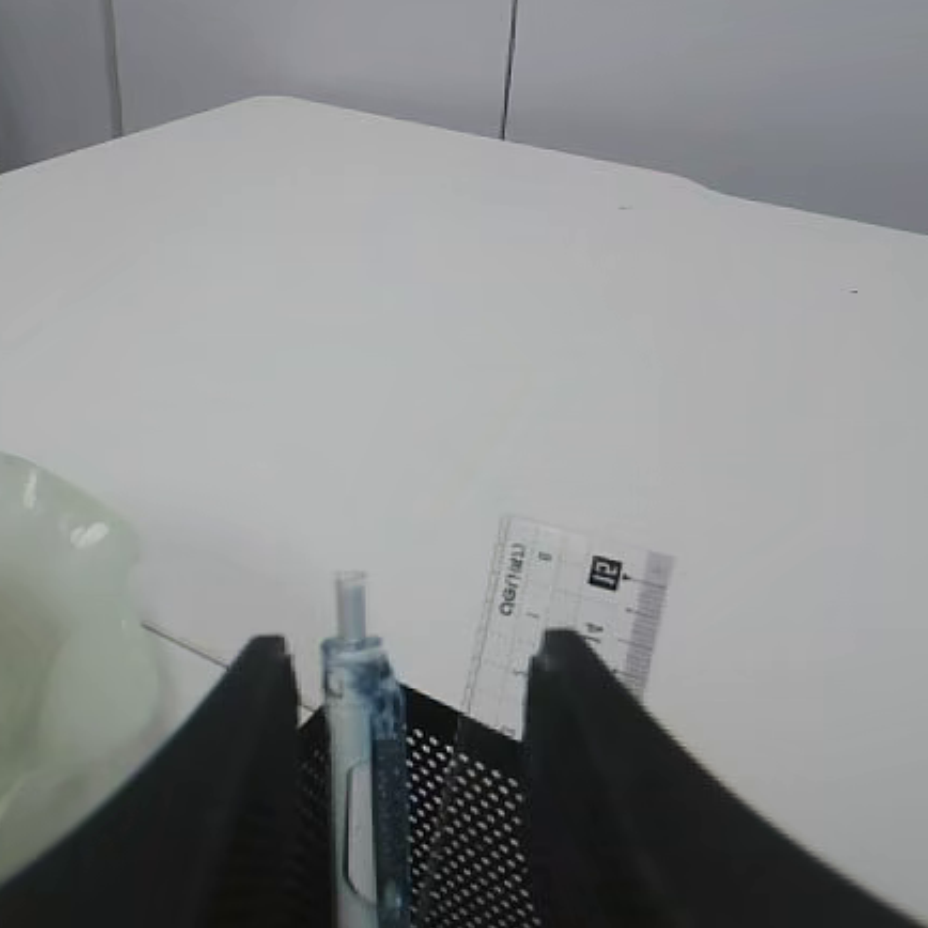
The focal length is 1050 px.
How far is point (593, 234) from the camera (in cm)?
72.2
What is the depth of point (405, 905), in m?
0.17
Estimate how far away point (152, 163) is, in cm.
82.1
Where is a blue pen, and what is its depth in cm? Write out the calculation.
Location: (362, 698)
Endpoints: (332, 786), (407, 783)
Apparent span = √((407 - 332)² + (786 - 783)²) = 75 px
Actual span ≈ 1.2 cm
Distance from the camera = focal length × actual span / apparent span = 1050 × 1.2 / 75 = 16.8 cm
